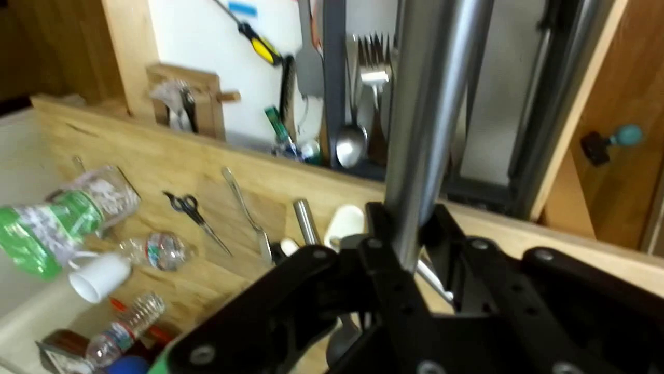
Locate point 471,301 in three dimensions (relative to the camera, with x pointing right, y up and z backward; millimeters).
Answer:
(41, -34, -113)

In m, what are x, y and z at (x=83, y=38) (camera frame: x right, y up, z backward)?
(-1.238, 0.739, -1.876)

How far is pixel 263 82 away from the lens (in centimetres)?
73.8

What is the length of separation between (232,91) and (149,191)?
25.5 centimetres

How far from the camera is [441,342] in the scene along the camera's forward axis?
7.7 cm

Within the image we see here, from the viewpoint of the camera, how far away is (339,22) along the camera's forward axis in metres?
0.60

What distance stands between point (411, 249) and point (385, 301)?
7.3cm

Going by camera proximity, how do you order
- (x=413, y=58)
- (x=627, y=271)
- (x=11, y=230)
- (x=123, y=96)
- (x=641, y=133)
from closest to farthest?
(x=413, y=58), (x=627, y=271), (x=11, y=230), (x=123, y=96), (x=641, y=133)

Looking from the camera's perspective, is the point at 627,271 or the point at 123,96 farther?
the point at 123,96

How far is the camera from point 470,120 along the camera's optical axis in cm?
62.0

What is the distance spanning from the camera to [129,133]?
659 millimetres

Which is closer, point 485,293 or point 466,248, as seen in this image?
point 485,293

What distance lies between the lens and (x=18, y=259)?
60.5cm

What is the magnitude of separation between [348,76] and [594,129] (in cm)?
106.7

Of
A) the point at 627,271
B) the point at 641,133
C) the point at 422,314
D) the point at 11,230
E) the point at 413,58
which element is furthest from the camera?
the point at 641,133

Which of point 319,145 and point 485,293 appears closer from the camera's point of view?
point 485,293

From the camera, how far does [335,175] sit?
1.843 feet

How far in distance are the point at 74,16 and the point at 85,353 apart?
5.592ft

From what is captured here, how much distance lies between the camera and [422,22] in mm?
107

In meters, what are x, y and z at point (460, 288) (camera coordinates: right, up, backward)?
(0.042, -0.034, -0.128)

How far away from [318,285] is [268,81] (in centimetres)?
67.5

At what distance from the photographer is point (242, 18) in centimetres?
68.7

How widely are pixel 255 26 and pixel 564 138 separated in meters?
0.53
